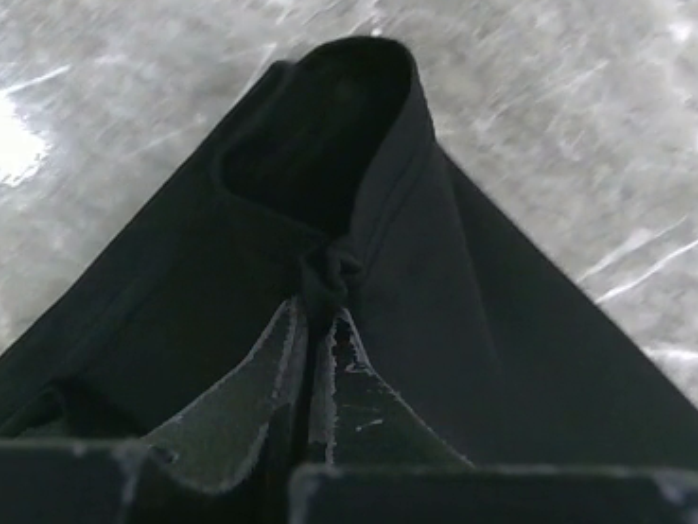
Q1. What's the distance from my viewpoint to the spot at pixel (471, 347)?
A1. I'd say 23.5 cm.

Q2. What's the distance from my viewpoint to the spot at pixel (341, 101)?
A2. I'd say 20.0 cm.

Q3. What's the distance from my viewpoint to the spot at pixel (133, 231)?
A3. I'd say 19.8 cm.

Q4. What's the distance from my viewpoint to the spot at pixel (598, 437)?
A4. I'd say 26.1 cm.

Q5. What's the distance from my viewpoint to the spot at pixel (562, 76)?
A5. I'd say 21.5 cm.

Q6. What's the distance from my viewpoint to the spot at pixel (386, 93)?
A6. I'd say 20.1 cm.

